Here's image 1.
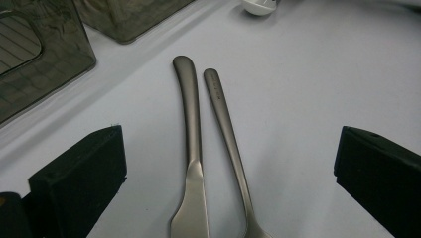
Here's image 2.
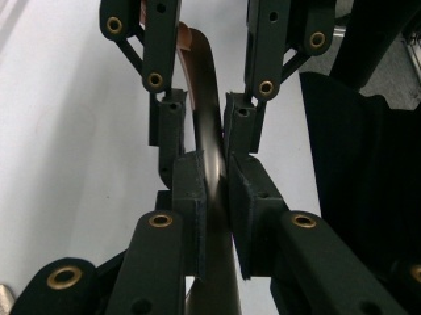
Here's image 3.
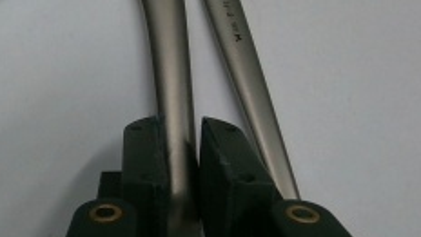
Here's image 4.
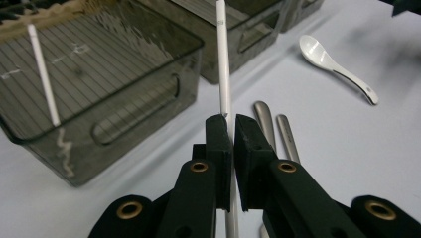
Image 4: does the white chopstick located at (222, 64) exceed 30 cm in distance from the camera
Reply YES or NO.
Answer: NO.
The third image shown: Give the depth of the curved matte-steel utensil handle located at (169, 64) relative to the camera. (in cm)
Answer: 12.4 cm.
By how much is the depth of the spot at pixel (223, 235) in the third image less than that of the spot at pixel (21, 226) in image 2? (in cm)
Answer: 8.0 cm.
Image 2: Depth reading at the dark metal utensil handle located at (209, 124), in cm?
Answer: 10.8 cm.
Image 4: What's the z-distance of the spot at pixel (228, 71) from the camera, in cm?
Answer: 12.4 cm.
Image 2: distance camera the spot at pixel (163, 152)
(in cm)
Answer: 11.9 cm.
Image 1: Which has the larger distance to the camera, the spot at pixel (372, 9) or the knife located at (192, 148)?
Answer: The spot at pixel (372, 9).
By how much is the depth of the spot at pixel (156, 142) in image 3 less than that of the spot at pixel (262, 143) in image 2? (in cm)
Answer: 11.0 cm.
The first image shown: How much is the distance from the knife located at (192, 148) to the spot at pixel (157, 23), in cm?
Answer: 15.2 cm.
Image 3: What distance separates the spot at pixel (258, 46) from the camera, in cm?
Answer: 14.3 cm.
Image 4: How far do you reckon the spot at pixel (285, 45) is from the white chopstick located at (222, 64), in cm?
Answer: 25.4 cm.
